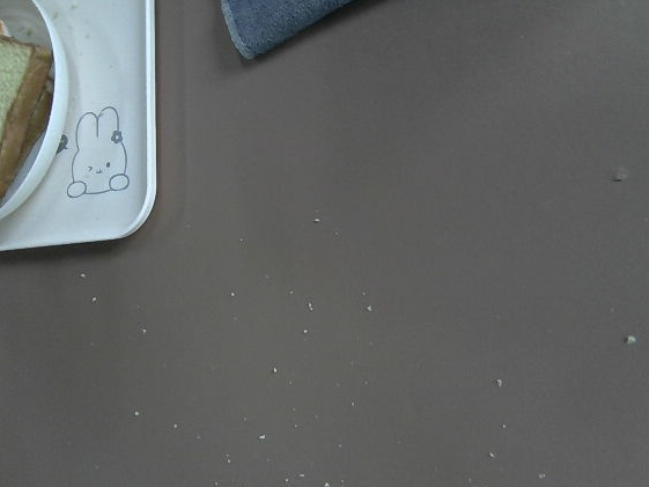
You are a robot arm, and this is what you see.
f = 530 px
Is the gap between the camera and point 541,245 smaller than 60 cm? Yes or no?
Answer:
yes
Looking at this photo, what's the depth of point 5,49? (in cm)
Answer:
I'd say 39.5 cm.
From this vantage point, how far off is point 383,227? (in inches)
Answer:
I'd estimate 11.8 in.
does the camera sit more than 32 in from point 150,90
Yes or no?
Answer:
no
